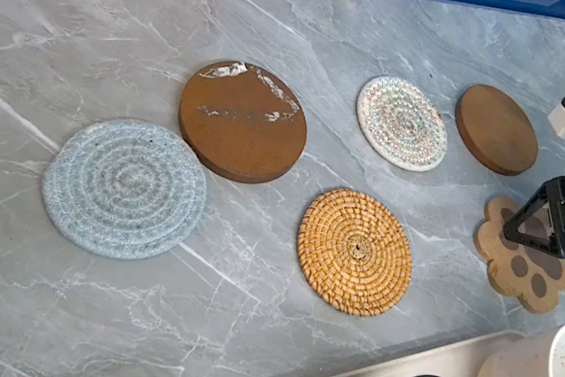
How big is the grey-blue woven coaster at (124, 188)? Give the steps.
True size ≈ 10.5 cm
Edges: (124, 119), (124, 259)
Size in pixels = 259 − 119 = 140 px
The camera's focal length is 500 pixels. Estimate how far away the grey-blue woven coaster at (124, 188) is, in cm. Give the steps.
Distance = focal length × true size ÷ size in pixels = 500 × 10.5 ÷ 140 = 37.5 cm
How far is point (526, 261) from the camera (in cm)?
51.0
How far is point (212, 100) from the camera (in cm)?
41.9
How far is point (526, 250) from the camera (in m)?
0.516
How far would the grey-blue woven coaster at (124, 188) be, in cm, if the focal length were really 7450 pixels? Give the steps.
Distance = focal length × true size ÷ size in pixels = 7450 × 10.5 ÷ 140 = 558.8 cm
